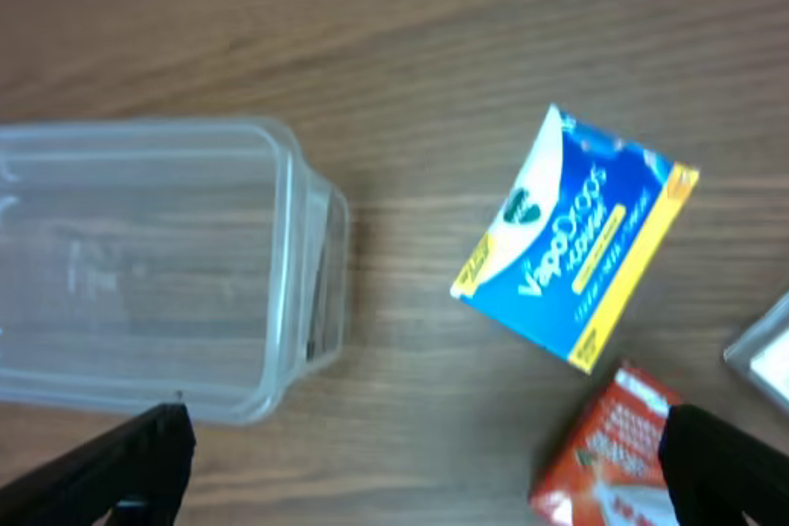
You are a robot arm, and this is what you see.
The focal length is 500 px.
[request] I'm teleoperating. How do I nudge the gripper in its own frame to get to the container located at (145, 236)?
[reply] 19.3 cm to the left, 6.2 cm down, 24.2 cm forward
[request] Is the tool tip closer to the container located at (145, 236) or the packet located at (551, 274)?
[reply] The packet
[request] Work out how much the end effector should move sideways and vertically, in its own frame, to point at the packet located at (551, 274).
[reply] 6.5 cm to the right, 4.3 cm down
